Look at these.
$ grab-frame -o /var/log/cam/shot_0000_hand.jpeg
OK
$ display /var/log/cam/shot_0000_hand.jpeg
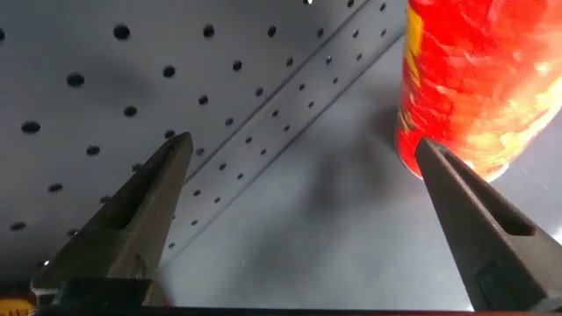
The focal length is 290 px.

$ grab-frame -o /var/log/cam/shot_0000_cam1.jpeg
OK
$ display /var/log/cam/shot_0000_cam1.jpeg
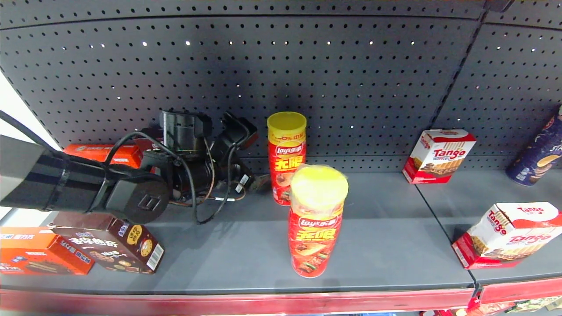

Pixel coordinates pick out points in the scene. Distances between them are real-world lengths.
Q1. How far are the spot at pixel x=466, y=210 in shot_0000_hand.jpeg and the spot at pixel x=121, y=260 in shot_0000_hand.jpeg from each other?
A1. 10.0 centimeters.

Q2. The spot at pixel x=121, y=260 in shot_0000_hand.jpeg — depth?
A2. 7.1 centimeters.

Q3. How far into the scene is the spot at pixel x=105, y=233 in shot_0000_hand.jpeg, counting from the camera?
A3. 7.5 centimeters.

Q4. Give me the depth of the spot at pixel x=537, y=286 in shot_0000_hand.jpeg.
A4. 6.6 centimeters.

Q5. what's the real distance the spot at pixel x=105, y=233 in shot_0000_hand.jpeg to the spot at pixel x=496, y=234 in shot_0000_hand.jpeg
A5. 10.4 centimeters.

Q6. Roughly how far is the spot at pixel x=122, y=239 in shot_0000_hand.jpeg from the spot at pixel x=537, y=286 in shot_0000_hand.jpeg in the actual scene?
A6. 10.1 centimeters.

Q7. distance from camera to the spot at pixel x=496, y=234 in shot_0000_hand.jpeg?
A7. 7.8 centimeters.

